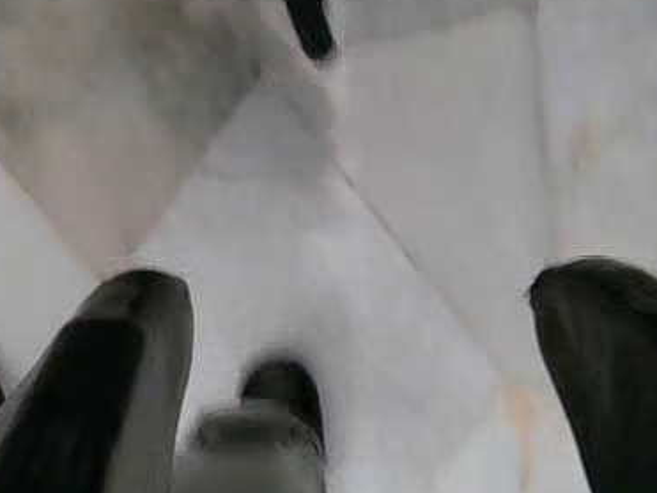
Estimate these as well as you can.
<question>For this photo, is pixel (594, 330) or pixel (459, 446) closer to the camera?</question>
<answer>pixel (594, 330)</answer>
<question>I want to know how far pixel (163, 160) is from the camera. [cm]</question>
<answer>63.4 cm</answer>
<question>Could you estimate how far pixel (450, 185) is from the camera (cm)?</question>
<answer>63.5 cm</answer>
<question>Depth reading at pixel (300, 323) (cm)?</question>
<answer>63.0 cm</answer>
